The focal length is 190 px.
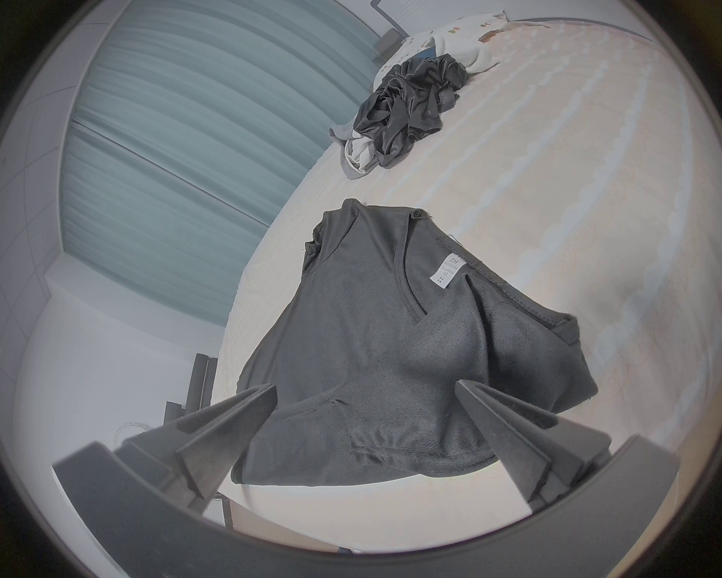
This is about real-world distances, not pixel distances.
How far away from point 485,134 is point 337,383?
0.37 metres

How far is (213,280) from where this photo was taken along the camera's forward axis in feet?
5.61

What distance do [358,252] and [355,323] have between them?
0.10 metres

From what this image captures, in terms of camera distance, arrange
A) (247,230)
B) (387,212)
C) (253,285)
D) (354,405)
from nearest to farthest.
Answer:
(354,405)
(387,212)
(253,285)
(247,230)

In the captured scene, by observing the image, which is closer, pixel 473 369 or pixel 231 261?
pixel 473 369

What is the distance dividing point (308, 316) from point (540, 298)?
11.74 inches

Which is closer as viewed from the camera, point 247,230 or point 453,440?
point 453,440

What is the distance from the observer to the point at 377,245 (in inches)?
9.52

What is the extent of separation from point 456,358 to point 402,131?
36.9cm

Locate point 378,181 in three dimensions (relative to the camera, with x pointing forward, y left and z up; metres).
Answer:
(0.333, -0.034, 0.198)

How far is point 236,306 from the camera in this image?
100.6cm

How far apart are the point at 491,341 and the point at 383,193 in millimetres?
278

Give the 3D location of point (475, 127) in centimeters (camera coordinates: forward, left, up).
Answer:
(20.2, -16.4, 23.1)

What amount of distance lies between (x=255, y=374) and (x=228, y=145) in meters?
1.52

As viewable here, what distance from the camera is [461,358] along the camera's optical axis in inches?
4.47

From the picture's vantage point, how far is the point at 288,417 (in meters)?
0.25

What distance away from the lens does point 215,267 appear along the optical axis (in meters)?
1.62

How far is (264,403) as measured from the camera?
8.0 cm

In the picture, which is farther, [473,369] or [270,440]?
[270,440]

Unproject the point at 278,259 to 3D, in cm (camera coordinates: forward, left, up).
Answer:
(64.5, 28.9, 10.4)

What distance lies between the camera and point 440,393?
12.1 cm

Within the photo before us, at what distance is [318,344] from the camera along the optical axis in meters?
0.27

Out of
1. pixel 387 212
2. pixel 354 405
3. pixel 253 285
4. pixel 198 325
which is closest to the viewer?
pixel 354 405
